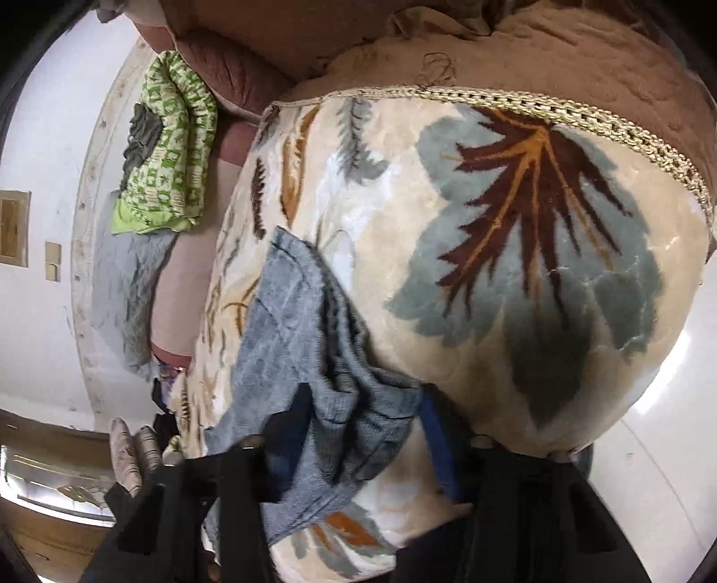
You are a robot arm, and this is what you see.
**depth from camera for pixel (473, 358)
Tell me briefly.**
In camera coordinates, pixel (473, 358) has a depth of 10.2 centimetres.

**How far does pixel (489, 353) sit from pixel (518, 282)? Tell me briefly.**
The vector from pixel (518, 282) to pixel (489, 353) has a length of 2.9 centimetres.

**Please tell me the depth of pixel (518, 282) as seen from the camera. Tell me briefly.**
From where the picture was taken, pixel (518, 282) is about 9.0 centimetres away.

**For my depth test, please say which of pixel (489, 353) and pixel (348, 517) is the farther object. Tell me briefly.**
From the camera's viewpoint, the farther of pixel (489, 353) and pixel (348, 517) is pixel (348, 517).

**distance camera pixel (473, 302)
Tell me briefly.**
Relative to the camera, pixel (473, 302) sits at a depth of 10.3 centimetres.

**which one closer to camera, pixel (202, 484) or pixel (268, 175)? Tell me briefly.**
Of pixel (202, 484) and pixel (268, 175), the shallower in depth is pixel (202, 484).

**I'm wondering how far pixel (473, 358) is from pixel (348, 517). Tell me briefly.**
Measured point to point, pixel (348, 517) and pixel (473, 358) are 14.4 centimetres apart.

